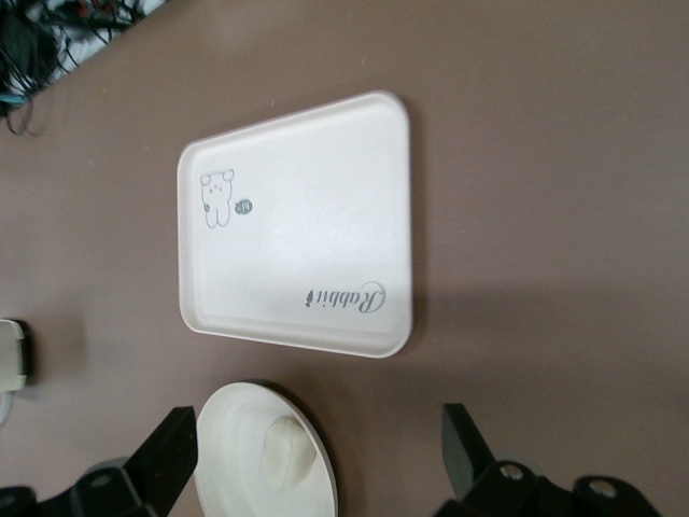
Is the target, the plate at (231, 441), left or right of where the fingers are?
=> left
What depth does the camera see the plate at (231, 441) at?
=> 0.445 metres
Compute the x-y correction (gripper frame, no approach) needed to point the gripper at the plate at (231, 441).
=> 0.110 metres to the left; 0.166 metres down
